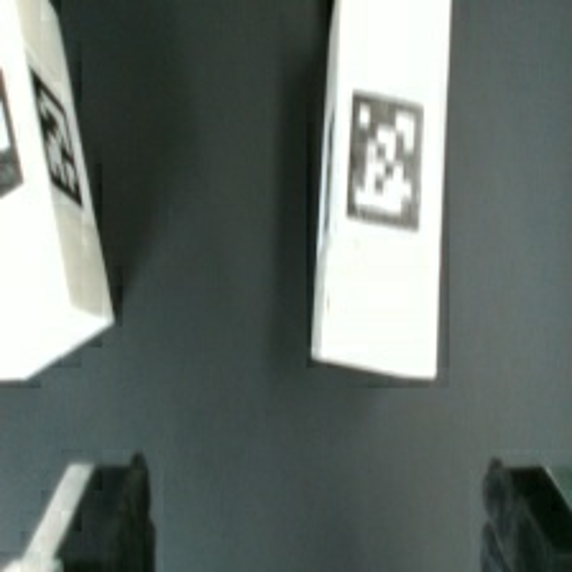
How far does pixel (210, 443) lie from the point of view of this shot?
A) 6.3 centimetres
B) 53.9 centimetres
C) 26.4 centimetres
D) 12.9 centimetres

D

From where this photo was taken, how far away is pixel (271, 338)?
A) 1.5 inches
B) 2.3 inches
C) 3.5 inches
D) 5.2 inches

D

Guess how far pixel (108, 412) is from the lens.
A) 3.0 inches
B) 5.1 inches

B

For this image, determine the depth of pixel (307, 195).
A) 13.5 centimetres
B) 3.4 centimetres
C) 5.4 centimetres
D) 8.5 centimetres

A

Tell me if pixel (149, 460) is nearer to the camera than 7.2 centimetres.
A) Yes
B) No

B

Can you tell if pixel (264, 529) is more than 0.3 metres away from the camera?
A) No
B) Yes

A

